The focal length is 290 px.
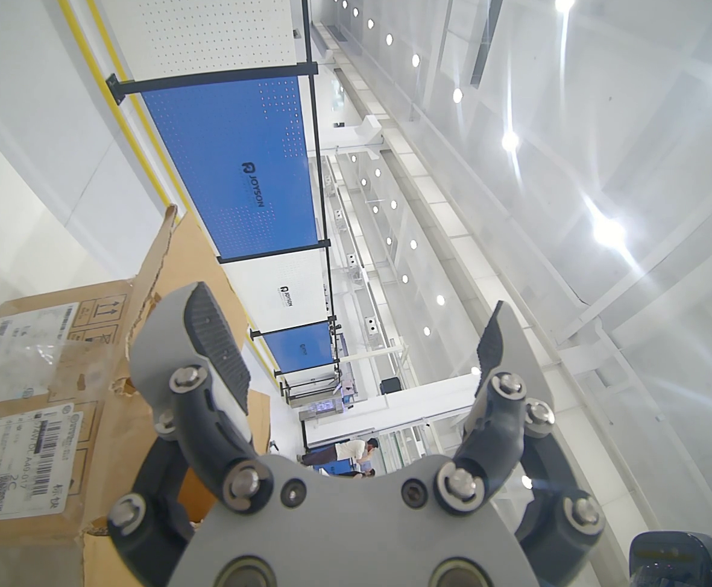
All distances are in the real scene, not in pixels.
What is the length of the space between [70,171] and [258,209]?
1.248m

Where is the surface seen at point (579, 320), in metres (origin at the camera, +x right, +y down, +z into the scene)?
(3.604, 0.441, 4.546)

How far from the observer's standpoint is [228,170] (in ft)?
6.658

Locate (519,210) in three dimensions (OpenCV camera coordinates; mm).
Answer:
(3012, -1531, 5217)

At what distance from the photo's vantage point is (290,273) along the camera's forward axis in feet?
9.675

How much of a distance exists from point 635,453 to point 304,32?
645.4 cm

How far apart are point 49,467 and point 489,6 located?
275.27 inches

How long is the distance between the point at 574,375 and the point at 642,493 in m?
1.919

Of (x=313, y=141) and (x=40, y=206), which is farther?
(x=313, y=141)

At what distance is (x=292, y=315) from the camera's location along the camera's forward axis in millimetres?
3522

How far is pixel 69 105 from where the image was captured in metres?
1.177

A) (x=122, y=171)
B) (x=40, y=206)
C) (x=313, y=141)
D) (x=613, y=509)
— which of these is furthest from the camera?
(x=613, y=509)

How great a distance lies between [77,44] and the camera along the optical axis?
1.223 meters

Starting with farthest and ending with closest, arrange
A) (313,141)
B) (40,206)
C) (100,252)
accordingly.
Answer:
(313,141) > (100,252) > (40,206)

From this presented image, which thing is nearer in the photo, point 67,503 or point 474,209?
point 67,503

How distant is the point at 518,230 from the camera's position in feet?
17.372

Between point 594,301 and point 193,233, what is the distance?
553.6 centimetres

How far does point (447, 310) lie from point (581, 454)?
355.2 cm

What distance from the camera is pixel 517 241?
537.5cm

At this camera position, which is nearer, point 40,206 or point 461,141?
point 40,206

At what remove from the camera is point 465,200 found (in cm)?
640.0

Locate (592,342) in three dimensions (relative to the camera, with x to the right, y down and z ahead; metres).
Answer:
(3.747, 0.777, 4.419)

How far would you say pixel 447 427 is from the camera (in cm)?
663.1
